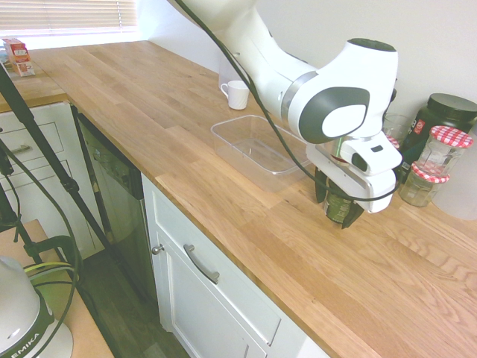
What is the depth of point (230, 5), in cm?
25.9
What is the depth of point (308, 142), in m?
0.413
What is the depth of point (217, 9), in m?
0.259
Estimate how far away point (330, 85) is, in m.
0.376
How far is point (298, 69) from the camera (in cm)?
41.9
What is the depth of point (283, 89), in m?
0.416
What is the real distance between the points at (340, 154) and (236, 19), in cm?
28.1
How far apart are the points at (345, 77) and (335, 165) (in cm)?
19.6
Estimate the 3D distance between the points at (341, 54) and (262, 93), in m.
0.125
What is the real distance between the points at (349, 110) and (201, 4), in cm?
22.8
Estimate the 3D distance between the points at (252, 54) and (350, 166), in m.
0.238
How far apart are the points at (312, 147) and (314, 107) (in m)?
0.224
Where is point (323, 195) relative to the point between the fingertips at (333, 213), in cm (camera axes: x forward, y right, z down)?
1.5, -1.8, -3.9
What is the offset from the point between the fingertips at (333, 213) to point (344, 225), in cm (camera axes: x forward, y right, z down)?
-4.4, 0.8, 1.8
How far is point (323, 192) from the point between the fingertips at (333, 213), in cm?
5.0
